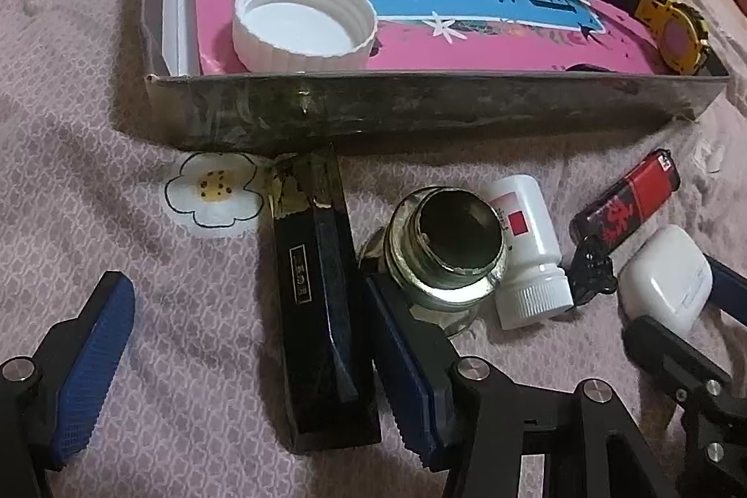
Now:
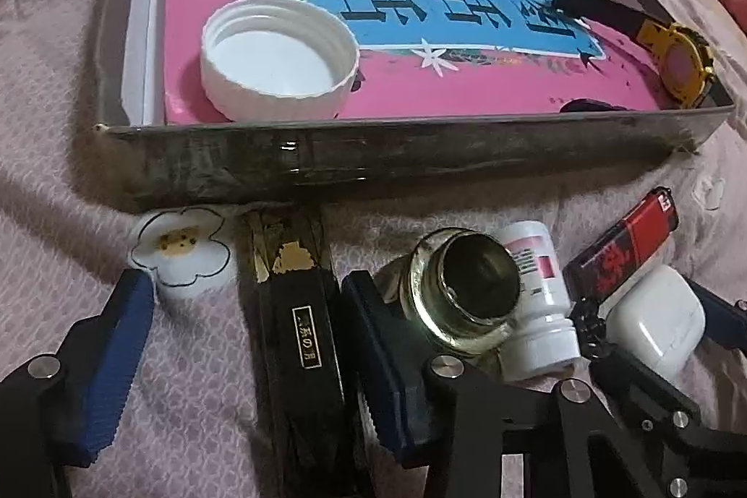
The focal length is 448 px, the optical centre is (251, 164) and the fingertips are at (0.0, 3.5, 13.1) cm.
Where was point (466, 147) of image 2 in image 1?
[475, 103]
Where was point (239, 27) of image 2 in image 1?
out of view
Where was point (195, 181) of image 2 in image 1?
[233, 130]
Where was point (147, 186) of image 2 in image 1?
[188, 135]
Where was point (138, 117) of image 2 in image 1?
[177, 74]
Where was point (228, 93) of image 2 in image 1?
[261, 53]
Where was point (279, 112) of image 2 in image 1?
[308, 68]
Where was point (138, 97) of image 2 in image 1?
[175, 59]
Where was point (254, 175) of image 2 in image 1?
[287, 125]
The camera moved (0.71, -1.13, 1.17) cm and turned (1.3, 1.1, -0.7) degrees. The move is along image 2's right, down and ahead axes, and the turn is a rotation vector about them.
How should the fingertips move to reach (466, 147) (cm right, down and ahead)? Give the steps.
Match in image 1: (475, 103)
Lens distortion: too large to triangulate
Depth by eye ≈ 11.6 cm
Right of the camera ≈ 6.1 cm
Down from the camera ≈ -0.5 cm
From the fingertips = (right, down, depth) − fingertips = (6.1, -0.5, 11.6) − (0.0, 3.5, 13.1) = (6.1, -4.0, -1.5) cm
Between the fingers? no
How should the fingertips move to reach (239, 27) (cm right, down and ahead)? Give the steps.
Match in image 1: out of view, so can't triangulate
Depth by eye ≈ 14.8 cm
Right of the camera ≈ -0.4 cm
Down from the camera ≈ -4.7 cm
From the fingertips = (right, down, depth) − fingertips = (-0.4, -4.7, 14.8) − (0.0, 3.5, 13.1) = (-0.4, -8.2, 1.7) cm
Between the fingers? no
